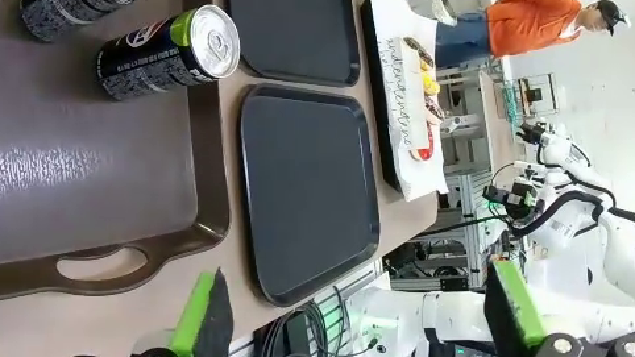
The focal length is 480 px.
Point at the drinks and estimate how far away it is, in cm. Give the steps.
Pixel: (167, 53)
Endpoints: (158, 24), (178, 86)
Size in the image = √((178 - 158)² + (86 - 24)²) = 65 px
Actual size ≈ 4.6 cm
Depth = focal length × actual size / size in the image = 480 × 4.6 / 65 = 34.0 cm
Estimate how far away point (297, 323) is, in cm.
77.8
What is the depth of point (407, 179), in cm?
85.6
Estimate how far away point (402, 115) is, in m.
0.88
